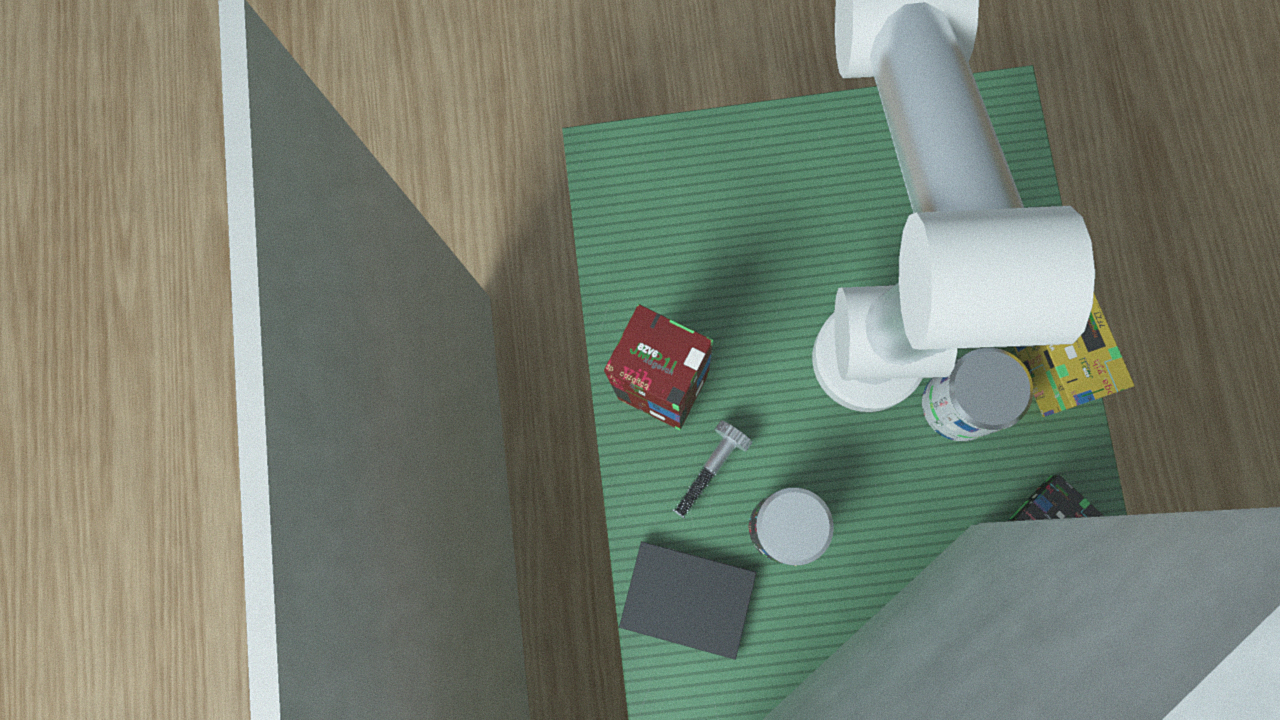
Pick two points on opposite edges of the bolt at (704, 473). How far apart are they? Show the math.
Real size ≈ 9.9 cm
Edges: (676, 512), (737, 430)
Size in the image = √((737 - 676)² + (512 - 430)²) = 102 px
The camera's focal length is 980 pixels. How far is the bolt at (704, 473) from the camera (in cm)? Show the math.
Depth = focal length × real size / size in the image = 980 × 9.9 / 102 = 95.1 cm
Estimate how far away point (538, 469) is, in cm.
166.9
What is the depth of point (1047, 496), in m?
0.93
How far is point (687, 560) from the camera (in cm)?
94.5
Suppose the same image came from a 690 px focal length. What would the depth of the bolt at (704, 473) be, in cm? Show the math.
Depth = focal length × real size / size in the image = 690 × 9.9 / 102 = 67.0 cm
